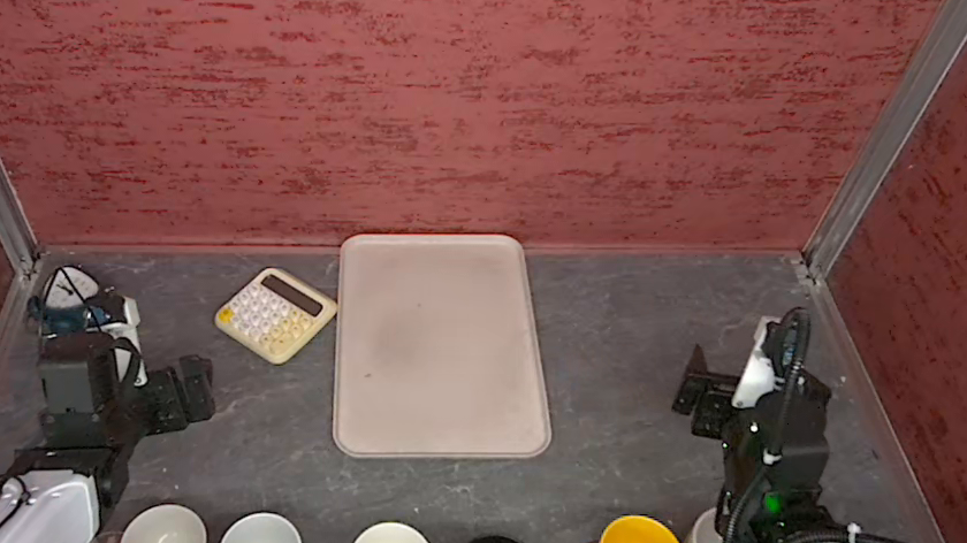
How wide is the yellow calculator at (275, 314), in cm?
12.7
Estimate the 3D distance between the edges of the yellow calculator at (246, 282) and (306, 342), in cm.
13.0
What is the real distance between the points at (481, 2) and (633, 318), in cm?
47.1
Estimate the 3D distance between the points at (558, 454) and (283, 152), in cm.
53.9
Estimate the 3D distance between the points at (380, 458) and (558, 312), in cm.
34.2
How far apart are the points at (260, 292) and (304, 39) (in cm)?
34.9
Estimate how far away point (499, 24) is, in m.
0.977
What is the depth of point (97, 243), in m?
1.268
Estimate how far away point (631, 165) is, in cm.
113.8
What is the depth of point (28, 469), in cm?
64.7
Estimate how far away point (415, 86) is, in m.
1.043
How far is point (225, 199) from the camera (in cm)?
119.8
